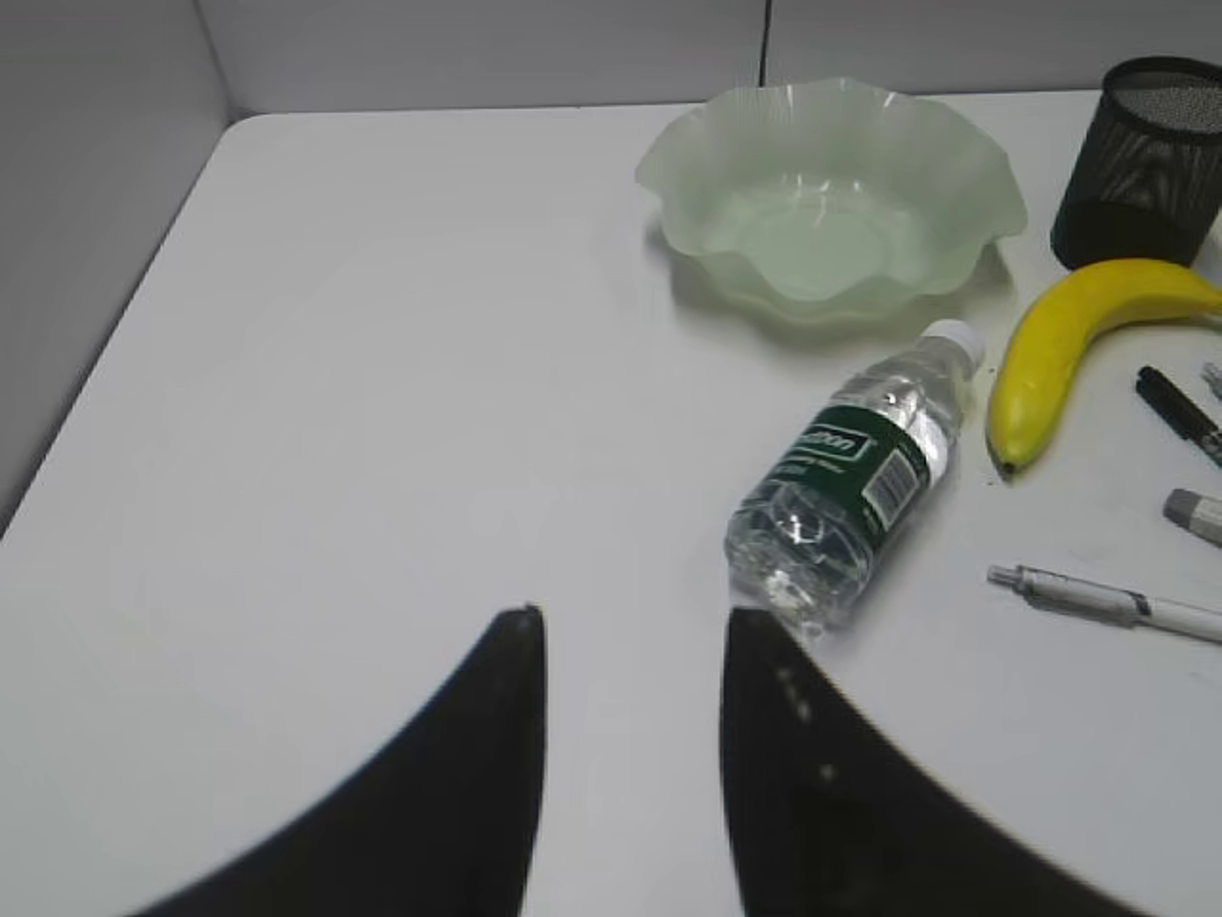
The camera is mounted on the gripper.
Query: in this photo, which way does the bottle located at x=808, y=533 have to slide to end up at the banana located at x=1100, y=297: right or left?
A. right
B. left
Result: A
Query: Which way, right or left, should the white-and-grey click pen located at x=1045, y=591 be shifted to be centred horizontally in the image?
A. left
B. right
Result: A
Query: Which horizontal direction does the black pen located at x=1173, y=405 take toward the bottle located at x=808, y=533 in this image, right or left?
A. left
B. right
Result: A
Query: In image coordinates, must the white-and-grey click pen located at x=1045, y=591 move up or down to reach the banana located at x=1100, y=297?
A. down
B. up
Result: B
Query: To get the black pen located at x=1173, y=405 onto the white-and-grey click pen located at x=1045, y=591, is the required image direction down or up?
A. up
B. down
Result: B
